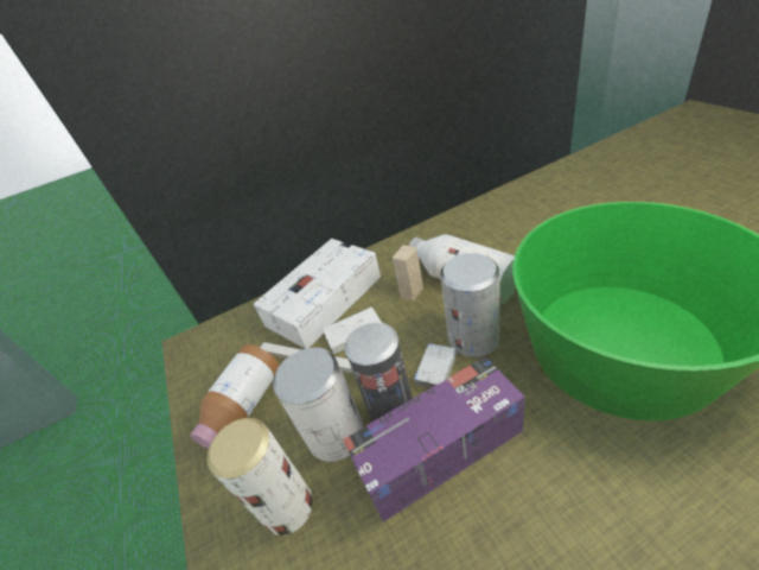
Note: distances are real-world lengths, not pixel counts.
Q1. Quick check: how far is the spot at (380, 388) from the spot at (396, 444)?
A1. 2 inches

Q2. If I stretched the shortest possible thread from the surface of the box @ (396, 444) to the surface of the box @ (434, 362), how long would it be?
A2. 1 inch

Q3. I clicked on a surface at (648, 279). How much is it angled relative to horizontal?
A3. 77 deg

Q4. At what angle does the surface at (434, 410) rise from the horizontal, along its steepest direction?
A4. 0 deg

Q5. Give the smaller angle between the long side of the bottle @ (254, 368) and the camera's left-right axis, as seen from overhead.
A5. 68 deg

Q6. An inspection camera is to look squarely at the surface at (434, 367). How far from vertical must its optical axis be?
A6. 0 deg

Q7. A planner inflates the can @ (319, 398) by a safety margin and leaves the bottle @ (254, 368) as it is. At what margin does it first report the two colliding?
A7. 3 inches

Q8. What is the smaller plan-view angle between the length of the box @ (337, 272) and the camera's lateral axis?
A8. 52 deg

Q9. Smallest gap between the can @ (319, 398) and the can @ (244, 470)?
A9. 1 inch

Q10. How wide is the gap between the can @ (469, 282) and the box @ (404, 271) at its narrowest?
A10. 3 inches

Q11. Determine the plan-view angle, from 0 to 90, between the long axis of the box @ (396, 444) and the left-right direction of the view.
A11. 28 deg

